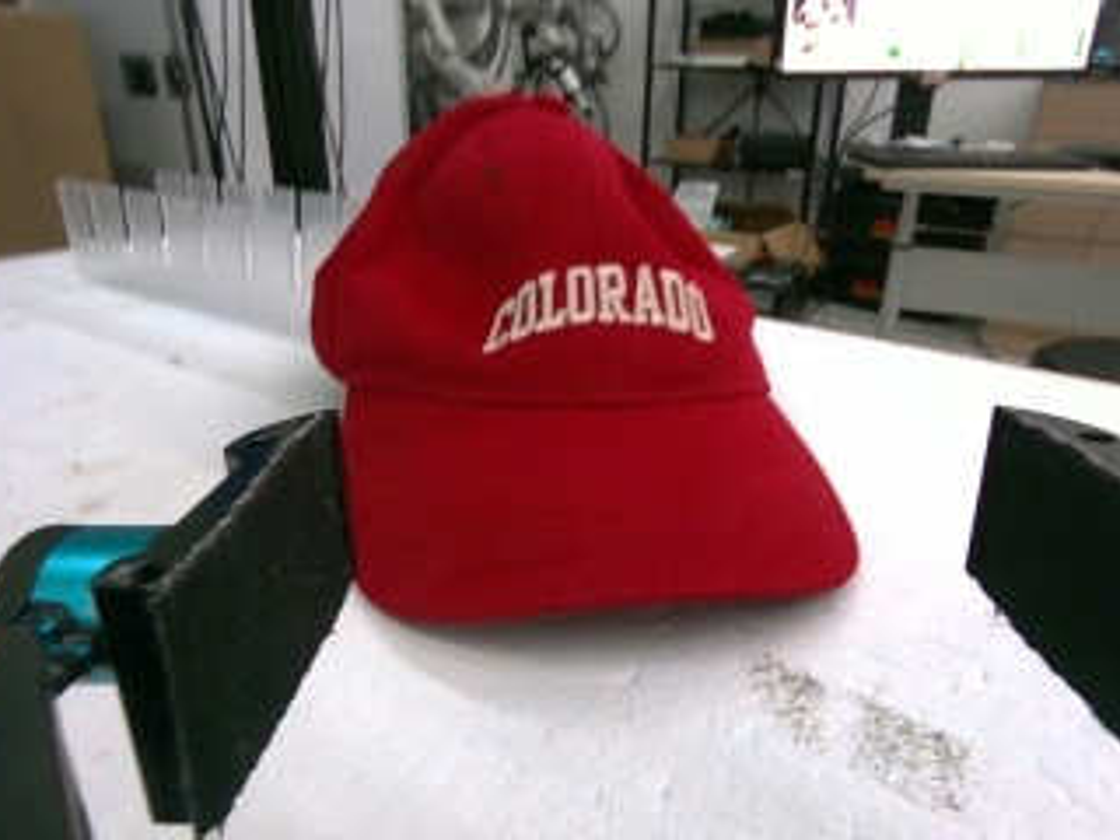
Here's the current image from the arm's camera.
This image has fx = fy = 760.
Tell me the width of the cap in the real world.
about 146 millimetres

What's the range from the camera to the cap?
about 234 millimetres

